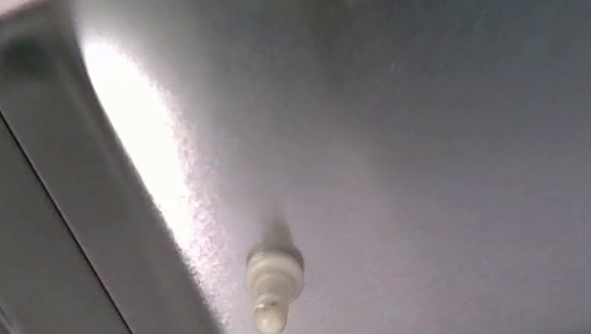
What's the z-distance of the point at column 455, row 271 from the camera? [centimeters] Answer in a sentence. Along the camera's viewing axis, the point at column 455, row 271 is 16.7 cm out.
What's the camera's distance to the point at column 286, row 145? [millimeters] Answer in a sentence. The point at column 286, row 145 lies at roughly 155 mm from the camera.
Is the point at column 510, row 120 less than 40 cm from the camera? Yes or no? yes
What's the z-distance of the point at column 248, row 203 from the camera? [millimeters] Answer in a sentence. The point at column 248, row 203 lies at roughly 161 mm from the camera.
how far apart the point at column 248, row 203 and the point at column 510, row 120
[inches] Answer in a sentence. In the real scene, the point at column 248, row 203 and the point at column 510, row 120 are separated by 2.7 in, point to point.
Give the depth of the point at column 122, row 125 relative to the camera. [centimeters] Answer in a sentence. In camera coordinates, the point at column 122, row 125 has a depth of 15.4 cm.
